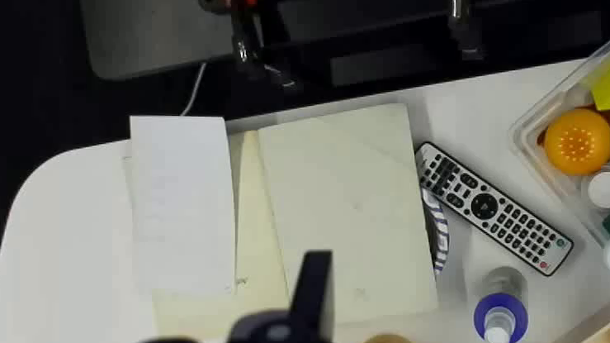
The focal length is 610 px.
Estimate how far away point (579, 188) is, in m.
0.676
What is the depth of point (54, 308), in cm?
82.3
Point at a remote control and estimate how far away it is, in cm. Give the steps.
Pixel: (470, 195)
Endpoints: (416, 160), (562, 261)
Apparent size = √((562 - 416)² + (261 - 160)²) = 178 px
Real size ≈ 20.0 cm
Distance from the camera = focal length · real size / apparent size = 610 · 20.0 / 178 = 68.5 cm
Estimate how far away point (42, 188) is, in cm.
81.2
